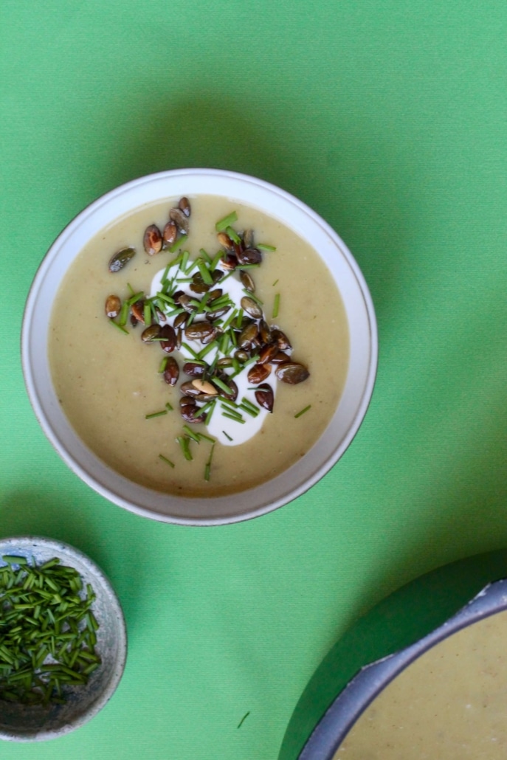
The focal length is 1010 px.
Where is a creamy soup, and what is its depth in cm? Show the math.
Pixel: (133, 364)
Opposite edges: (53, 374), (347, 335)
Apparent size = √((347 - 53)² + (374 - 335)²) = 297 px
Real size ≈ 13.0 cm
Distance from the camera = focal length × real size / apparent size = 1010 × 13.0 / 297 = 44.2 cm
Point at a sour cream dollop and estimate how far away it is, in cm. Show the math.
Pixel: (195, 347)
Opposite edges: (177, 265), (247, 440)
Apparent size = √((247 - 177)² + (440 - 265)²) = 188 px
Real size ≈ 8.3 cm
Distance from the camera = focal length × real size / apparent size = 1010 × 8.3 / 188 = 44.6 cm
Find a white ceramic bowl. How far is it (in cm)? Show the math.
Pixel: (356, 354)
Opposite edges: (116, 190), (286, 500)
Apparent size = √((286 - 116)² + (500 - 190)²) = 354 px
Real size ≈ 15.2 cm
Distance from the camera = focal length × real size / apparent size = 1010 × 15.2 / 354 = 43.4 cm
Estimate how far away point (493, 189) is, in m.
0.477
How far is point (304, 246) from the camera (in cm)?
43.8
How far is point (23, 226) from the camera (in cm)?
47.2
